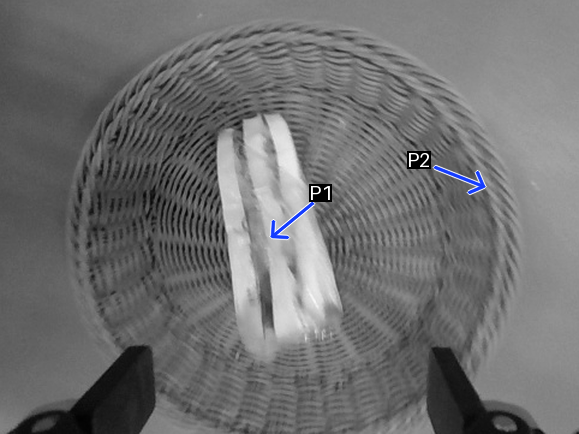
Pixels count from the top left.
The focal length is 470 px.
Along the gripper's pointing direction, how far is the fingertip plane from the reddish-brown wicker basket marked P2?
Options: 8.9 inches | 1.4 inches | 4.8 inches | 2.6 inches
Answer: 4.8 inches
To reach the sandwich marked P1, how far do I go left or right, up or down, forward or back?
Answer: 0.7 inches to the left / 0.8 inches up / 3.8 inches forward
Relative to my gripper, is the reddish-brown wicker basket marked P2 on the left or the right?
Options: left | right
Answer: right
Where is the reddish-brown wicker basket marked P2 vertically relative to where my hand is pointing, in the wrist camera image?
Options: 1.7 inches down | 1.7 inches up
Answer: 1.7 inches up
